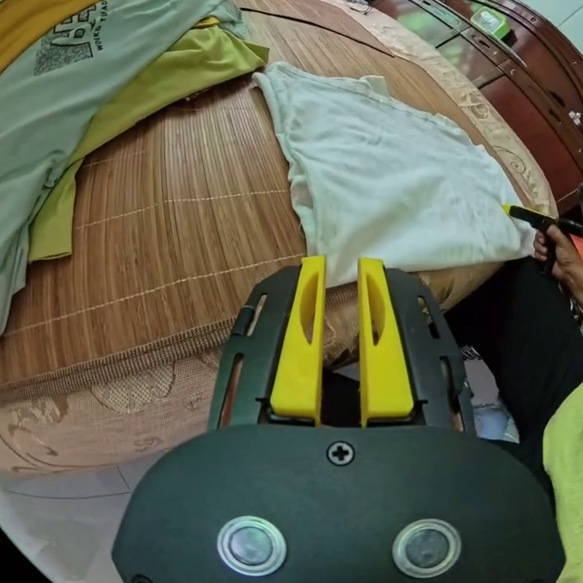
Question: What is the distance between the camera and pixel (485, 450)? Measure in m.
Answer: approx. 0.040 m

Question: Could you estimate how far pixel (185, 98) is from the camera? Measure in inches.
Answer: approx. 11.2 in

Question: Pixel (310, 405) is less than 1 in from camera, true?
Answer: nope

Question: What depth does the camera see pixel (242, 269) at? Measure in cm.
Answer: approx. 23.8 cm

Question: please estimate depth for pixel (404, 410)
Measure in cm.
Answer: approx. 6.0 cm

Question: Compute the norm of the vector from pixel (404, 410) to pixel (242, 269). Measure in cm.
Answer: approx. 20.2 cm

